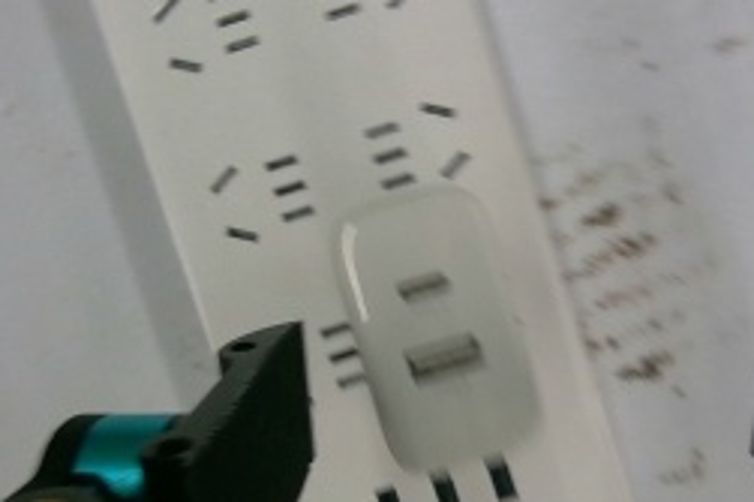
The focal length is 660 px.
Length of the white USB charger at pixel (x=434, y=329) in mm? Return JSON. Answer: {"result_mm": 65}
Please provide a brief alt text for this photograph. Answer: A glossy, pale, rounded block with two rectangular openings rests on a white slotted panel near a black gripper.
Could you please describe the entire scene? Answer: A white panel with groups of short dark slots runs diagonally through the view, and a shiny off-white block with rounded corners and two rectangular openings lies on it. Part of a black gripper with a teal section appears at the lower left. The pale surface to the right of the panel has scattered brownish marks.
Exceeds 93 millimetres in width: the white USB charger at pixel (x=434, y=329)? Return JSON. Answer: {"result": false}
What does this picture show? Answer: The picture shows a close view of a black and teal gripper beside a whitish rounded object lying on a white panel patterned with short dark slots.
